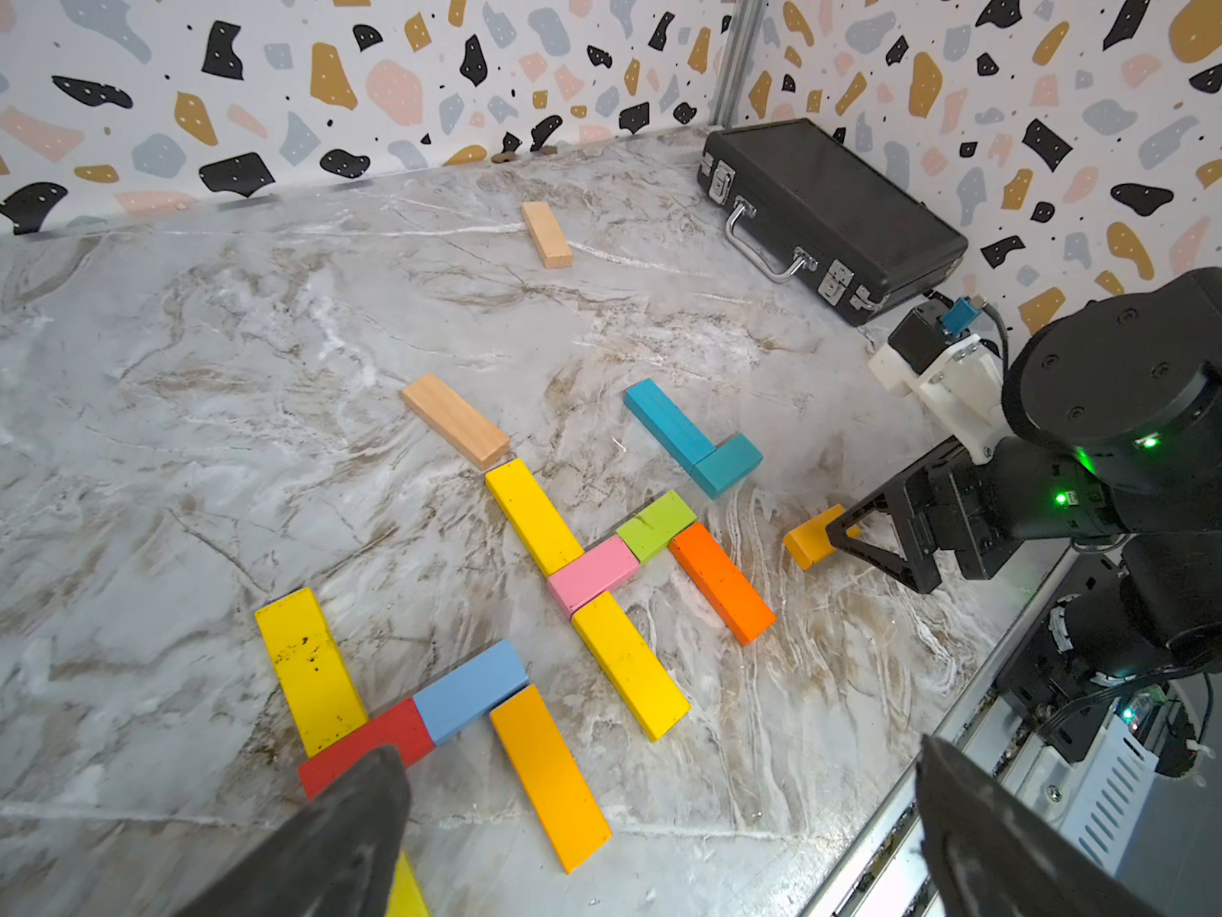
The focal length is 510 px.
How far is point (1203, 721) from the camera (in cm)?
41.8
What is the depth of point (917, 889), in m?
0.316
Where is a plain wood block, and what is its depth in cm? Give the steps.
Location: (431, 399)
Edge pixels: (412, 383), (500, 458)
Size in pixels = sqrt((500 - 412)^2 + (458 - 383)^2) = 116 px
Real size ≈ 9.3 cm
Depth = focal length * real size / size in pixels = 510 * 9.3 / 116 = 40.9 cm
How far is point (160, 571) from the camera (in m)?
0.312
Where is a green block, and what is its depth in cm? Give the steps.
Location: (650, 529)
Edge pixels: (629, 548), (684, 503)
Size in pixels = sqrt((684 - 629)^2 + (548 - 503)^2) = 71 px
Real size ≈ 5.6 cm
Depth = focal length * real size / size in pixels = 510 * 5.6 / 71 = 40.2 cm
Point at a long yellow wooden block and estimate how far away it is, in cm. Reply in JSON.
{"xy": [324, 701], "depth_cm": 28.4}
